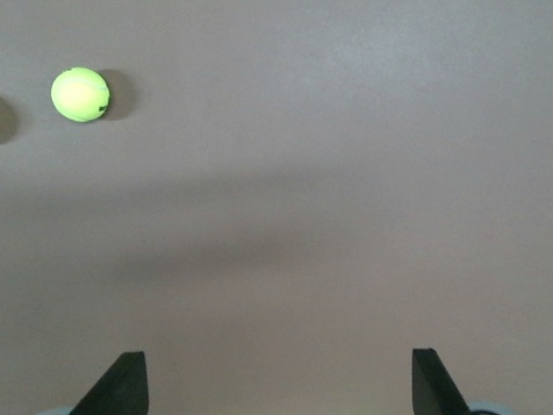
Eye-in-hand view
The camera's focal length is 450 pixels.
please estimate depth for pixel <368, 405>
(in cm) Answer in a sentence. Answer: It's roughly 70.6 cm from the lens.
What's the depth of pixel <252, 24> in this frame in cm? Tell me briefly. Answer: Maybe 59.2 cm.
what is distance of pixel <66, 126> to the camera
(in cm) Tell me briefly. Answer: About 64.2 cm from the camera.
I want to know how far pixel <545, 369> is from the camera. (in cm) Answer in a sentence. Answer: The depth is 67.0 cm.
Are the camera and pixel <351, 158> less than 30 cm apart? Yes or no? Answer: No
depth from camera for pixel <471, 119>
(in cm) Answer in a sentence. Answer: Pixel <471, 119> sits about 59.7 cm away.
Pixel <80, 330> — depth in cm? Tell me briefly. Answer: Depth: 71.2 cm.
